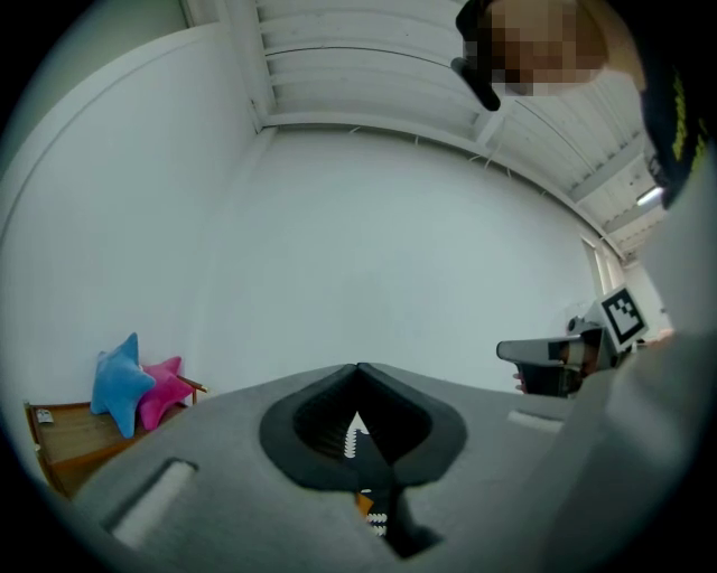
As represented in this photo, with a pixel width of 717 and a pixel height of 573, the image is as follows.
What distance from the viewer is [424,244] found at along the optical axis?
0.95 m

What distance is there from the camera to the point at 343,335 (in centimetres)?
78.2

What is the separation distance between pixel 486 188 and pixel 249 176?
6.367 feet

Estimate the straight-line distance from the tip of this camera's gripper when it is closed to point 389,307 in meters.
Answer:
0.74

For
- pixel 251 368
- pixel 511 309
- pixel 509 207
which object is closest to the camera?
pixel 251 368

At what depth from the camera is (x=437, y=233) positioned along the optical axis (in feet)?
3.23

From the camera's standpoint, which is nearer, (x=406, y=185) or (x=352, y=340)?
(x=352, y=340)

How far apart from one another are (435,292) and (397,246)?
0.33 metres

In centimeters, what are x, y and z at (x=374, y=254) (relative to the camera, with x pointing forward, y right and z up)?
(90.6, 8.8, 16.9)

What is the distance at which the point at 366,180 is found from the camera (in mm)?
1051

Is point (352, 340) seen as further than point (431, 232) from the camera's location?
No

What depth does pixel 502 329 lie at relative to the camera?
0.85 metres

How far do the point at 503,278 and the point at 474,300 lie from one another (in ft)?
1.12

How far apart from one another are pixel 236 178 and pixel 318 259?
35.42 inches

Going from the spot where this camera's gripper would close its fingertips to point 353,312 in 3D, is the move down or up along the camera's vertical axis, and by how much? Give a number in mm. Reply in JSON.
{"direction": "down", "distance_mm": 79}

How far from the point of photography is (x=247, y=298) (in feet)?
2.54

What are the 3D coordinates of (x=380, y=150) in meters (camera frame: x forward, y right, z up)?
(1.160, 0.177, 1.107)

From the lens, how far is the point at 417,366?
76.5cm

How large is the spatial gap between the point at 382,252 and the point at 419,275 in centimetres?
24.2

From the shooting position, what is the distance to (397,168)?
43.83 inches

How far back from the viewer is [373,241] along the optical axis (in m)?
0.93

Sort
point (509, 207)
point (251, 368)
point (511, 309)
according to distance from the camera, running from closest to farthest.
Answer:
point (251, 368) → point (511, 309) → point (509, 207)

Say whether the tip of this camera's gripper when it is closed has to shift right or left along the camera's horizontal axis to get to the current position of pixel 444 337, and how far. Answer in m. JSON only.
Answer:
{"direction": "right", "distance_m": 0.442}

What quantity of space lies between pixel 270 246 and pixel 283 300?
1.045 feet

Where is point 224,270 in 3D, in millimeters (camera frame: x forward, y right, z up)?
(795, -744, 86)

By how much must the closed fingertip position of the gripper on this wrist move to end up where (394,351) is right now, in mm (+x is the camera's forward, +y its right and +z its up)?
(668, 168, -269)

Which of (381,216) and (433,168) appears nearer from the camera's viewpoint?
(381,216)
